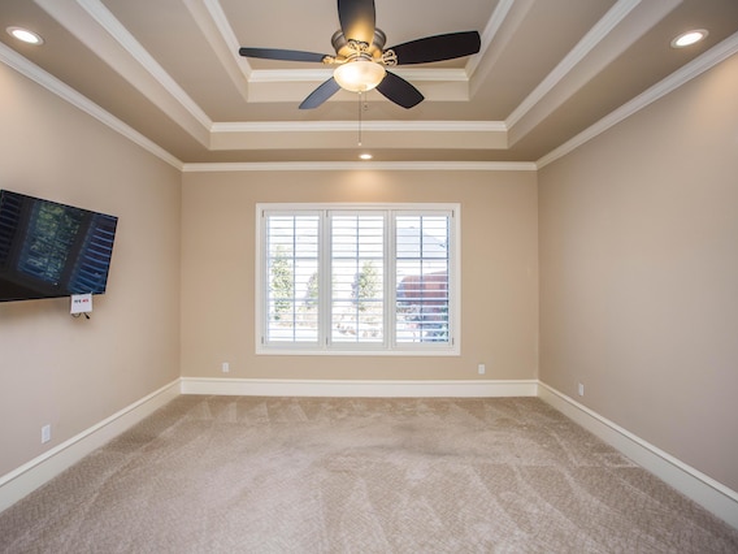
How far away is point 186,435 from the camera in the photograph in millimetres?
3229

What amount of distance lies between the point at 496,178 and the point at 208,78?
3.27 m

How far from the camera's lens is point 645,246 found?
2932 mm

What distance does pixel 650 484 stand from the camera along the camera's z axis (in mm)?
2648

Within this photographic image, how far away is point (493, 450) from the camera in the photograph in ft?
10.2

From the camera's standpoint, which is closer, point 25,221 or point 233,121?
point 25,221

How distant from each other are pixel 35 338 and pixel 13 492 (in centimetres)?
95

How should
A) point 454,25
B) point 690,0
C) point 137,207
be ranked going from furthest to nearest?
point 137,207 → point 454,25 → point 690,0

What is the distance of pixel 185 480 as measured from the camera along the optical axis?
252 centimetres

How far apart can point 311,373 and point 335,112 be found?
2.91 meters

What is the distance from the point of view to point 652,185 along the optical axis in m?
2.85

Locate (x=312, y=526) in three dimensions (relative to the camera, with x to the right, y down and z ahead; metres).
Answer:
(-0.33, 1.44, 2.11)

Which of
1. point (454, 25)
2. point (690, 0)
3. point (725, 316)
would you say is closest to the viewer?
point (690, 0)

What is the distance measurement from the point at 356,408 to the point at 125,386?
2280 mm

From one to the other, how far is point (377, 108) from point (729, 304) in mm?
2999

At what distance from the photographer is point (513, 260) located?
4.50 m

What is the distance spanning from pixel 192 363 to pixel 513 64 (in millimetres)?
4460

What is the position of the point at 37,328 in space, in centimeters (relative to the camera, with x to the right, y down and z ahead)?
(-229, 35, 241)

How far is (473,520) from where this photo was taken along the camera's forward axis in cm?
221

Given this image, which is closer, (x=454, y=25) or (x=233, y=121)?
(x=454, y=25)

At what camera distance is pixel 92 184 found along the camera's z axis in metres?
2.88

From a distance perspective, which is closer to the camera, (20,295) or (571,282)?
(20,295)

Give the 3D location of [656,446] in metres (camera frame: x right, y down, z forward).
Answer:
(2.09, 1.24, 2.79)
